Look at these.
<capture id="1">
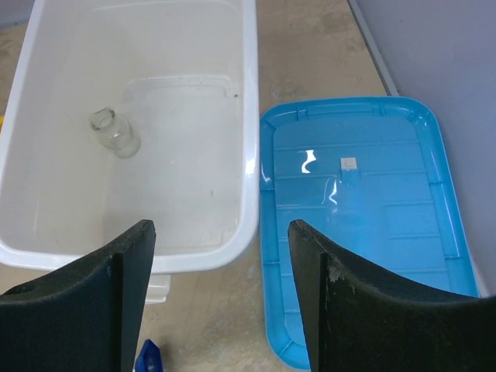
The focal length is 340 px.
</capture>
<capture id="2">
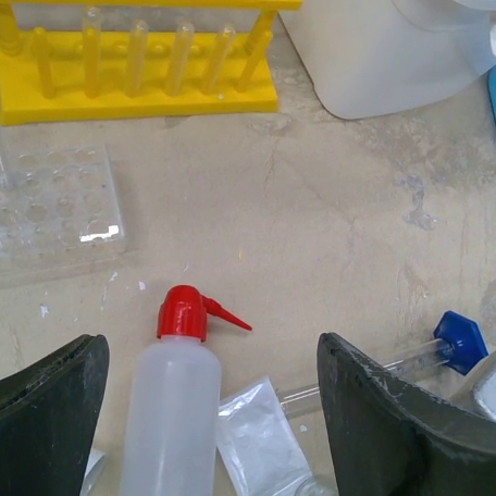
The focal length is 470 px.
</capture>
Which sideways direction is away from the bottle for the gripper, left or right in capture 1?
right
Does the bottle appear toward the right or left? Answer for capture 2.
left
